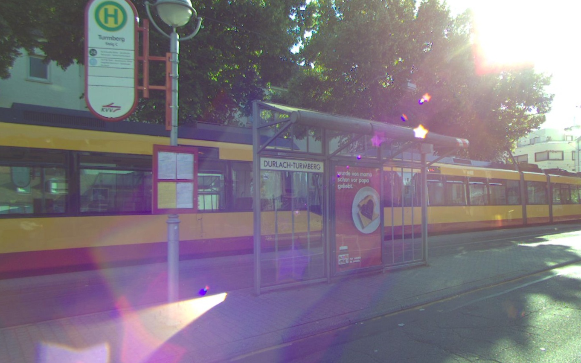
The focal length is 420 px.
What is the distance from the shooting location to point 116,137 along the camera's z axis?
943cm

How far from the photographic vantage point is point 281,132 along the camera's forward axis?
582 centimetres

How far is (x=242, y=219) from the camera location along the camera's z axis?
11185mm

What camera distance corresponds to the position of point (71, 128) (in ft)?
29.6

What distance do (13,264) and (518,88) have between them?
84.3ft

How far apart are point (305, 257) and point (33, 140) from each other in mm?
6284

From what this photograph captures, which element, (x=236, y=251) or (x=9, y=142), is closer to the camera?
(x=9, y=142)

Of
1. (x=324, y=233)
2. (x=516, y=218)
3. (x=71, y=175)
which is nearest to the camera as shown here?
(x=324, y=233)

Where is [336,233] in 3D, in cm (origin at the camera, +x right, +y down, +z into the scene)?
(76, 82, 691)

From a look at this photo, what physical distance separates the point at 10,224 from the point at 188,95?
7.91 m

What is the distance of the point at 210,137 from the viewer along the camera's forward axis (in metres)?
10.9

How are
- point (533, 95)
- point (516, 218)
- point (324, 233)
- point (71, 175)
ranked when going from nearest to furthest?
point (324, 233) → point (71, 175) → point (516, 218) → point (533, 95)

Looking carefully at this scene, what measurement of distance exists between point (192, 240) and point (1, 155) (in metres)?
4.69

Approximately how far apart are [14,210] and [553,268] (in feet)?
35.4

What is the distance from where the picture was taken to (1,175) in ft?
26.9

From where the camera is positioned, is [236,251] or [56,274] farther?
[236,251]

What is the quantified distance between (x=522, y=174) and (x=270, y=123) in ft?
64.4

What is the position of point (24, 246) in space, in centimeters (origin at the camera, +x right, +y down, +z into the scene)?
(-505, 120, 835)

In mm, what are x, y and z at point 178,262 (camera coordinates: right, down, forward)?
(-2431, 1710, 9421)

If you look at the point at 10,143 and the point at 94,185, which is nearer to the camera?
the point at 10,143

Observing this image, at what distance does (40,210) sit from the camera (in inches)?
336

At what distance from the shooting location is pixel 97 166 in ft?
30.1

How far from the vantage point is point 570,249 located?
10.7 meters
